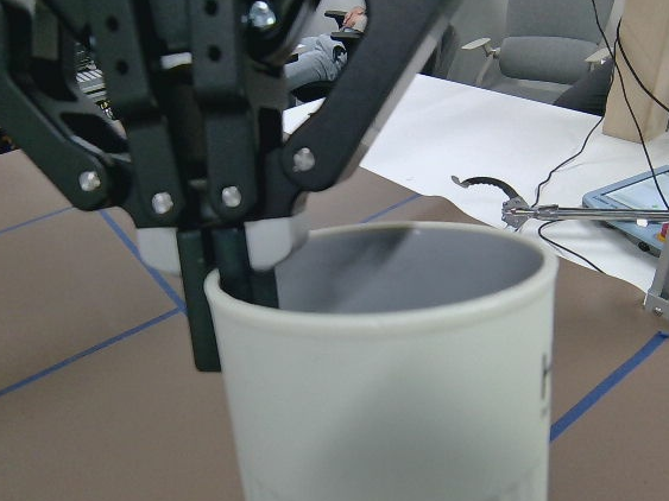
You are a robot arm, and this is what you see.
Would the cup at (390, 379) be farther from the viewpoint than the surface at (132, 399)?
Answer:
no
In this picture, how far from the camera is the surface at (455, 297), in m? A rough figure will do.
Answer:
0.18 m
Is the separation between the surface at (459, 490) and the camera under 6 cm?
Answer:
no
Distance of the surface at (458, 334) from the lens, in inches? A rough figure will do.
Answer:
4 in
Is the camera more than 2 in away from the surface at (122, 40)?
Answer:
yes
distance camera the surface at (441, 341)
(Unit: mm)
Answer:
107 mm
